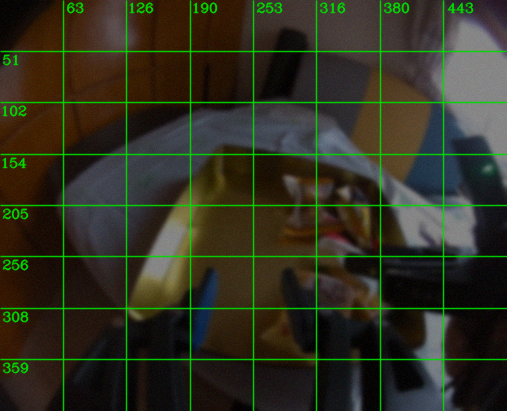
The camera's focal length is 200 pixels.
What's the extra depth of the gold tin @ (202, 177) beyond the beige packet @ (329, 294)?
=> Around 96 mm
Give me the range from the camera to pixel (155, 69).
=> Around 588 mm
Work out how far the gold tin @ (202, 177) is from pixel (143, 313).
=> Around 183 mm
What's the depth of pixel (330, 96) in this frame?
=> Around 776 mm
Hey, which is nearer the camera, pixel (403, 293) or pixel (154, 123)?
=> Pixel (403, 293)
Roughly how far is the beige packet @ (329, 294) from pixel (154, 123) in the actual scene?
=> Around 610 mm
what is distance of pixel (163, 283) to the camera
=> Around 183 mm
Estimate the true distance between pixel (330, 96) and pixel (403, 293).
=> Around 1022 mm
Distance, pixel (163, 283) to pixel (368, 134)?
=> Around 1043 mm
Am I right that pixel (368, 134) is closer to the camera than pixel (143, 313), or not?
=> No
